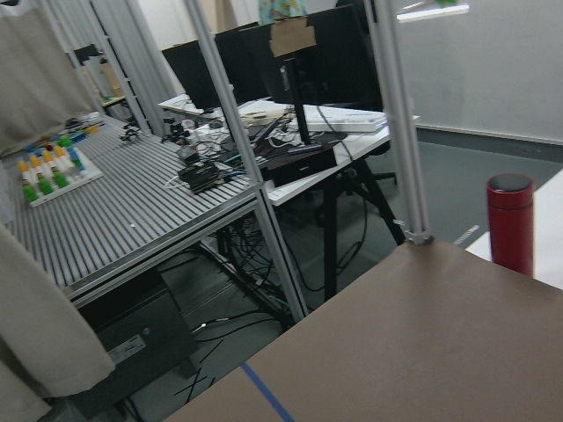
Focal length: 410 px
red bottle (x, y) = (510, 220)
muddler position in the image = Muddler not visible.
